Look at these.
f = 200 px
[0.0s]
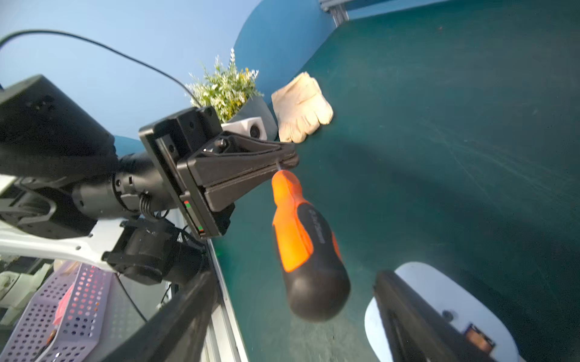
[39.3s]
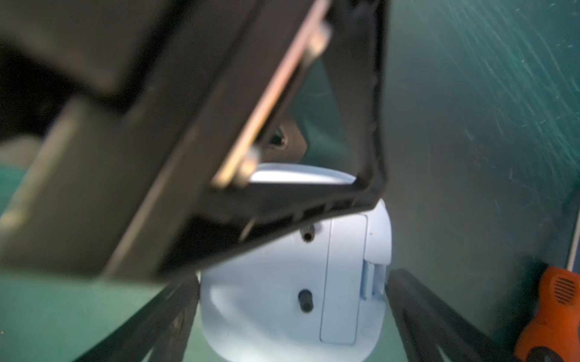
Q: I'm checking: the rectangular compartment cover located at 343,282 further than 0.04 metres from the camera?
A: Yes
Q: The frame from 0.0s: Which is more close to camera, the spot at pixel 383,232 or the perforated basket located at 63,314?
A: Going with the spot at pixel 383,232.
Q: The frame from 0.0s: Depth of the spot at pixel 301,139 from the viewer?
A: It's about 0.447 metres away.
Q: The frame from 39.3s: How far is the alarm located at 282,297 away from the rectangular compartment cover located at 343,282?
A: About 0.029 metres, straight-line.
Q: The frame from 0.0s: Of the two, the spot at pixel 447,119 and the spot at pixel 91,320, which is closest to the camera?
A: The spot at pixel 447,119 is the nearer one.
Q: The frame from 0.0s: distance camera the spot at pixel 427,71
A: Estimated at 0.366 metres.
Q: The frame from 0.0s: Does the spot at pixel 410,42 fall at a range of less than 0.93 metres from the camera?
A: Yes
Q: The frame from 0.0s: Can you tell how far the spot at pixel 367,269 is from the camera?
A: 0.249 metres.
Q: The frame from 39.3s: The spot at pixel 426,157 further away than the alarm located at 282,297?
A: Yes
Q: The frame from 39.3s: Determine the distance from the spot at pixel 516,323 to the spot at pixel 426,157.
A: Looks like 0.125 metres.
